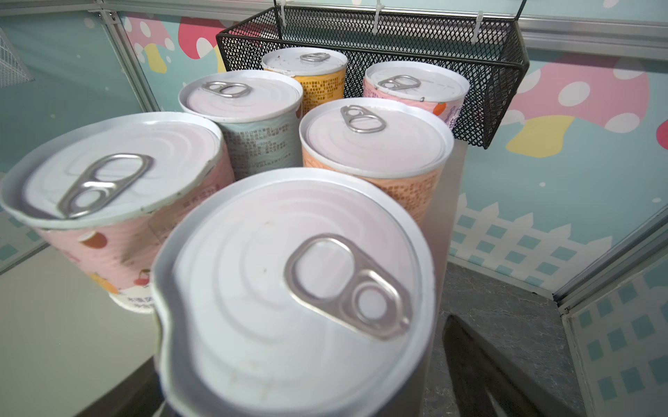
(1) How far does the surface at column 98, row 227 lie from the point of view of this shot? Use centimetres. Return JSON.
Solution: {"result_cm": 7.4}
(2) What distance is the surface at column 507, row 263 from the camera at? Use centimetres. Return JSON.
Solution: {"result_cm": 53.6}
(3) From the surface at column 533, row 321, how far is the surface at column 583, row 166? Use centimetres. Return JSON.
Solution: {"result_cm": 28.8}
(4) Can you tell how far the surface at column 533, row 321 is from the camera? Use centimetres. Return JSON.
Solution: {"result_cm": 45.9}
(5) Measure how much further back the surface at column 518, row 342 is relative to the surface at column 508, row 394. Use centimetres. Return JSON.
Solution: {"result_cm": 37.1}
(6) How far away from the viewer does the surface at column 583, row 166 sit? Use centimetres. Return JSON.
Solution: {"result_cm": 37.3}
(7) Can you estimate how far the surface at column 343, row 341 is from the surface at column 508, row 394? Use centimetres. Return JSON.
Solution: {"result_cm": 4.9}
